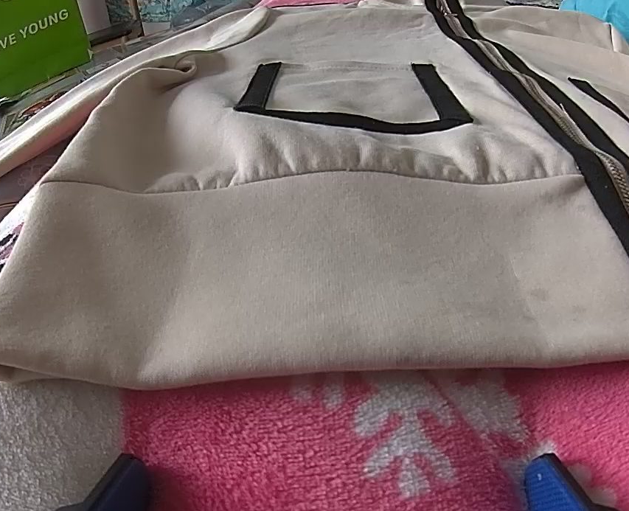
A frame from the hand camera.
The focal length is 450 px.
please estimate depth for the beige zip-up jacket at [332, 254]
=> 163 mm.
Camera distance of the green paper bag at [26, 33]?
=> 646 mm.
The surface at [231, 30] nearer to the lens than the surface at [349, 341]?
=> No.
